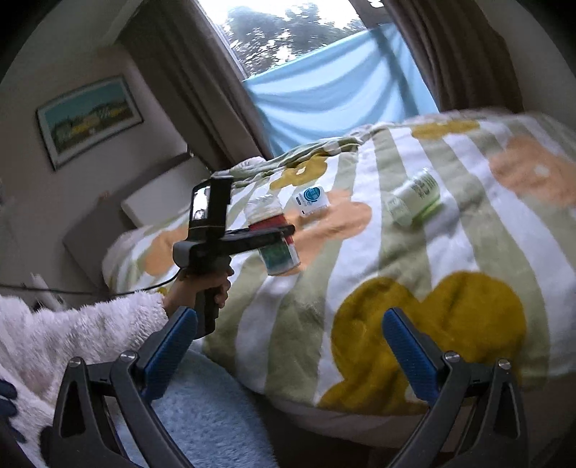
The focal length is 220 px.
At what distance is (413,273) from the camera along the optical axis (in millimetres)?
248

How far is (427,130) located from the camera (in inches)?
20.76

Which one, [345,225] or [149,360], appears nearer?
[149,360]

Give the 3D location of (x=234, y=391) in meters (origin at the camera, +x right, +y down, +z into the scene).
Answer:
(-0.078, 0.217, 0.268)

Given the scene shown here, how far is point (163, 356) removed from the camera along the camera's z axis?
0.075m

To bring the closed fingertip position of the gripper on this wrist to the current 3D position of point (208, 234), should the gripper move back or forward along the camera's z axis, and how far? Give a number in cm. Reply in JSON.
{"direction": "forward", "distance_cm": 12.1}

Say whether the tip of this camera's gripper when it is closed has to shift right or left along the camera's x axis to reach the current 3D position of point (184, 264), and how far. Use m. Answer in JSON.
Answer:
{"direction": "left", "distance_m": 0.120}

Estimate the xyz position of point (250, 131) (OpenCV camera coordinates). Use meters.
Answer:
(-0.242, -0.739, 1.299)

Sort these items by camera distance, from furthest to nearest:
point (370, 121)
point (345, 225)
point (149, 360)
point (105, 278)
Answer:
point (370, 121) > point (105, 278) > point (345, 225) > point (149, 360)

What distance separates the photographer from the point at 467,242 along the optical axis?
9.15 inches

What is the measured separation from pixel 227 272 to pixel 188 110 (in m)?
1.516

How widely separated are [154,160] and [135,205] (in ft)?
1.382

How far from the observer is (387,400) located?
0.175 meters

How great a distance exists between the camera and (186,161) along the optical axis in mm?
1340

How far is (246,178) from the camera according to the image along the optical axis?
1080 mm

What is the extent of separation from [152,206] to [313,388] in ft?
4.109

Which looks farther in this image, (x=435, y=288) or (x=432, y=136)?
(x=432, y=136)

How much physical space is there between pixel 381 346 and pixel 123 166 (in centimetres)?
153.3

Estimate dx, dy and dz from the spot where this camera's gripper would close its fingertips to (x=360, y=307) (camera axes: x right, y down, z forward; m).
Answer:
(0.089, 0.041, 0.126)

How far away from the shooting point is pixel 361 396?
19.2 centimetres

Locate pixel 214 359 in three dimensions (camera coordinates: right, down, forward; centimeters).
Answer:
(-12.3, 19.1, 31.9)

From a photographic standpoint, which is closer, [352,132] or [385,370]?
[385,370]

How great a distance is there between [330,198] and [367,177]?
4.76 inches

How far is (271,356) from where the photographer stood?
274 mm

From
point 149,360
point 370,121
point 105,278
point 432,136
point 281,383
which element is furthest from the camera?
point 370,121

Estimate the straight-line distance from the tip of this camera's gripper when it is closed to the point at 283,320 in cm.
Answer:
18.3

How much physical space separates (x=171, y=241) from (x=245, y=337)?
62.7 cm
